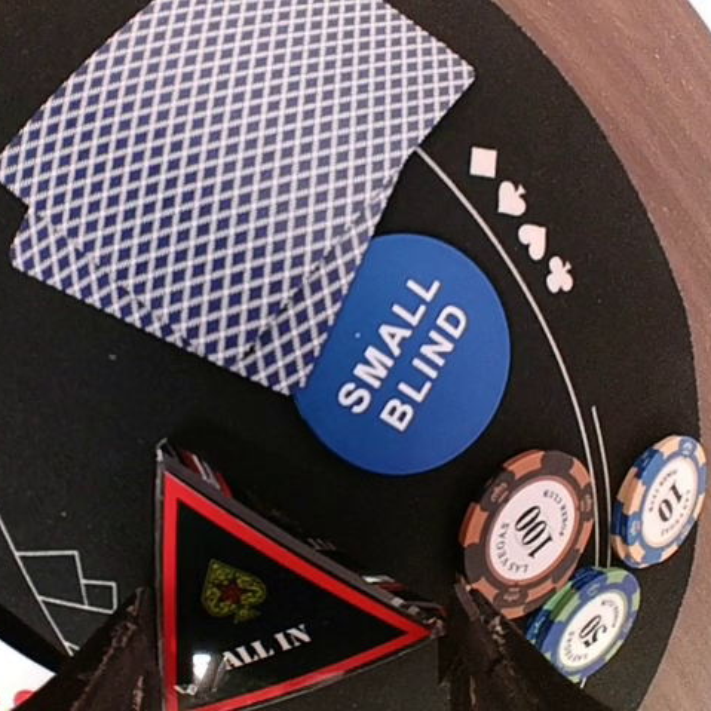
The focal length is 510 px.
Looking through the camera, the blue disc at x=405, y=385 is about ten centimetres away.
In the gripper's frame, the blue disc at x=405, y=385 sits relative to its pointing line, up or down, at four centimetres up.
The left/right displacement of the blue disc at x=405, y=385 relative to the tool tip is two centimetres to the right.
